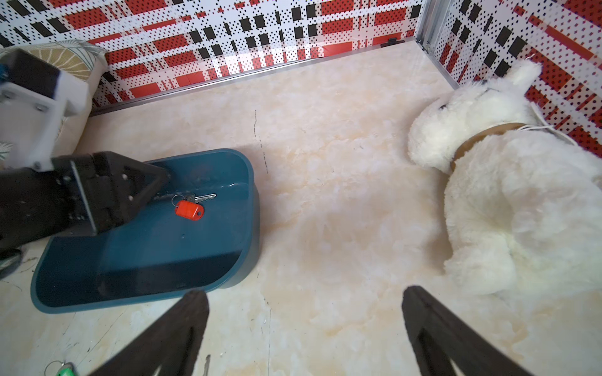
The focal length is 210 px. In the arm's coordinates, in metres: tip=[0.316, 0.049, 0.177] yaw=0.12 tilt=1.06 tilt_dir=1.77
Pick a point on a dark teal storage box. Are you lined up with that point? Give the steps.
Dark teal storage box: at (166, 255)
Where the gripper would land if lowered straight down: (324, 324)
Gap right in the picture ≈ -0.213 m
Gap up in the picture ≈ 0.074 m
Picture right, in the arm's axes = (cos(yaw), sin(yaw)) = (cos(0.12), sin(0.12)) = (0.993, 0.120)
Picture up, in the arm's axes = (-sin(yaw), cos(yaw)) = (-0.120, 0.993)
Move = gap right × picture right + gap up × picture up = -0.213 × (0.993, 0.120) + 0.074 × (-0.120, 0.993) = (-0.220, 0.048) m
Target = tip + move = (0.316, 0.049) + (-0.220, 0.048) = (0.096, 0.097) m
Length of the move = √((-0.220)² + 0.048²) = 0.225 m
Lined up (within 0.02 m)? 0.225 ≥ 0.02, so no
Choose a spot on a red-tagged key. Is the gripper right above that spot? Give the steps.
Red-tagged key: at (191, 210)
Where the gripper would land if lowered straight down: (324, 324)
Gap right in the picture ≈ -0.186 m
Gap up in the picture ≈ 0.130 m
Picture right, in the arm's axes = (cos(yaw), sin(yaw)) = (cos(0.12), sin(0.12)) = (0.993, 0.120)
Picture up, in the arm's axes = (-sin(yaw), cos(yaw)) = (-0.120, 0.993)
Move = gap right × picture right + gap up × picture up = -0.186 × (0.993, 0.120) + 0.130 × (-0.120, 0.993) = (-0.200, 0.107) m
Target = tip + move = (0.316, 0.049) + (-0.200, 0.107) = (0.116, 0.156) m
Length of the move = √((-0.200)² + 0.107²) = 0.227 m
Lined up (within 0.02 m)? 0.227 ≥ 0.02, so no
